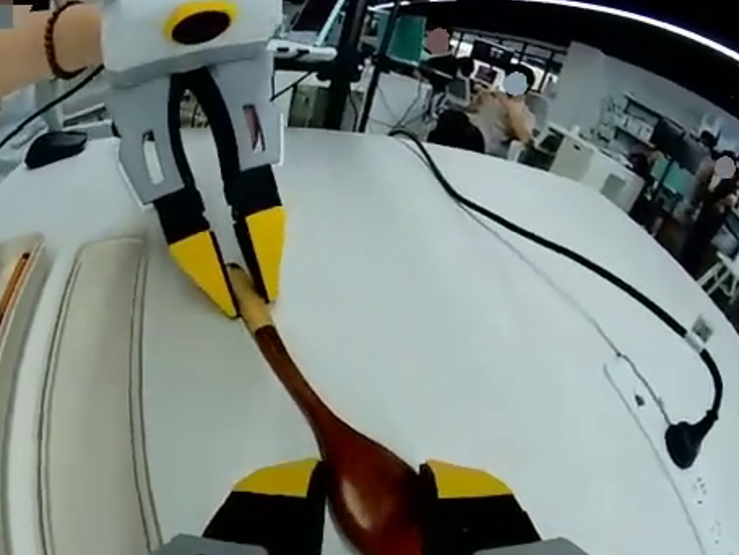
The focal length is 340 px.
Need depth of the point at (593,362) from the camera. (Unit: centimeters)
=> 20 cm
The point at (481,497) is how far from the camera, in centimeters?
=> 8 cm
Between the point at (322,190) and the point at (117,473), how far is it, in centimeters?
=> 26 cm
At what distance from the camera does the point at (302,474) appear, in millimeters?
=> 88 mm
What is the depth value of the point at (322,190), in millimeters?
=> 299 mm
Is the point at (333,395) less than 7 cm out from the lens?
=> no
